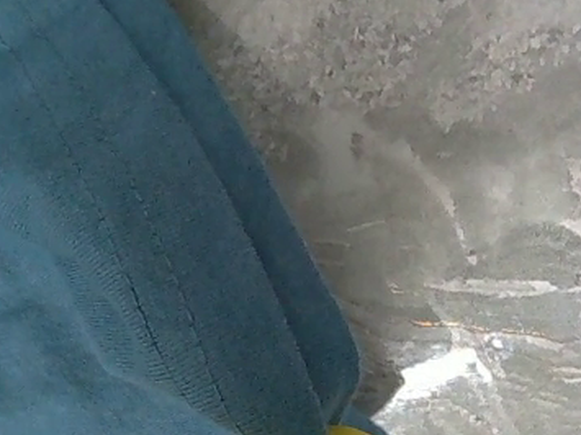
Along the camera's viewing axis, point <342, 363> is 12.4 centimetres out.
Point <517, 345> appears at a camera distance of 13.6 centimetres.
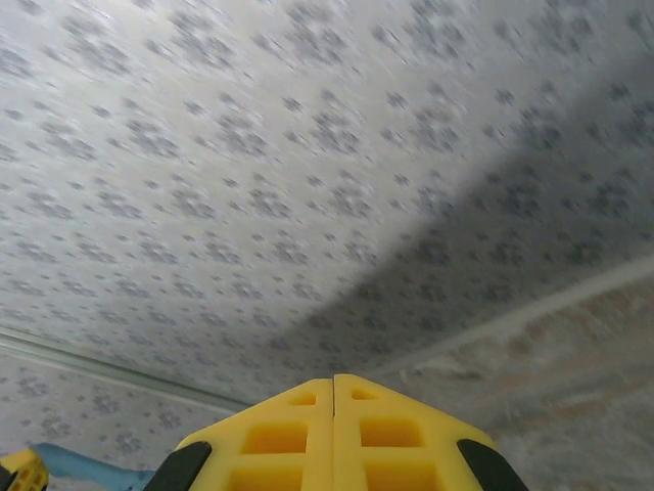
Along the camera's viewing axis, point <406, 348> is 67.4 centimetres out.
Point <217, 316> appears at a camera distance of 63.6 centimetres.
